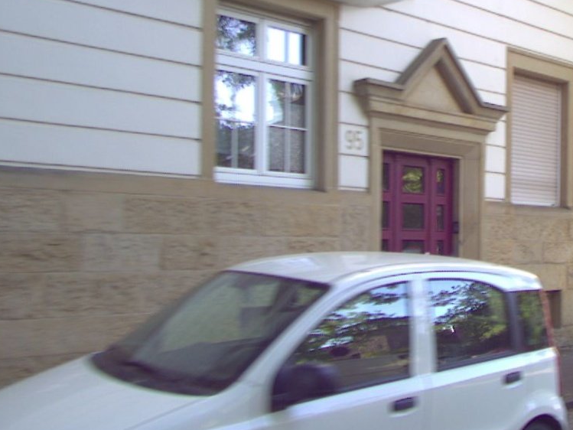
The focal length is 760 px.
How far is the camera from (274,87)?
27.4 ft

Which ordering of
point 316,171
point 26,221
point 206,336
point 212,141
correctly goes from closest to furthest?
point 206,336
point 26,221
point 212,141
point 316,171

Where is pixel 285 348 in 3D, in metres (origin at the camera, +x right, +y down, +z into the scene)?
(0.01, 0.80, 4.77)

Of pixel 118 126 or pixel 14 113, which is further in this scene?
pixel 118 126

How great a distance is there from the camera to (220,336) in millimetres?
3610

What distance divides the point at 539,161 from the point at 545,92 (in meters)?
0.95

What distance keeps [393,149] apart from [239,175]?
2.04 meters

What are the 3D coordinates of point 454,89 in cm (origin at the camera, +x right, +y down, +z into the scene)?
(200, -143, 891)

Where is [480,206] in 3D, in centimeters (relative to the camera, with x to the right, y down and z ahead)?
(241, -10, 921)

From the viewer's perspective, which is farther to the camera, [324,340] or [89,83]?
[89,83]

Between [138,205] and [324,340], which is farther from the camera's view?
[138,205]

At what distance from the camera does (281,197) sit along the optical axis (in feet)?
24.9

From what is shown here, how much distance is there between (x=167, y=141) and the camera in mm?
7022

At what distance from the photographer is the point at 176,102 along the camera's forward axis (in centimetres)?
708

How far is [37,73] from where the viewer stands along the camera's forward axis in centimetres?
644

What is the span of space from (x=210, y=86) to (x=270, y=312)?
4377mm

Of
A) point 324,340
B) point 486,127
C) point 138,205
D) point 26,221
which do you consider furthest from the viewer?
point 486,127

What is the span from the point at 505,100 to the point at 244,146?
3635 mm

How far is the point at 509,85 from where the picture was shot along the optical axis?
31.6 feet

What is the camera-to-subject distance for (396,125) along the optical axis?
27.7ft

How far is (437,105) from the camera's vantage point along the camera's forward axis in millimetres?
8676

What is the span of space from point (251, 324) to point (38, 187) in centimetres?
334

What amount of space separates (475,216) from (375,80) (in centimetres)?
227
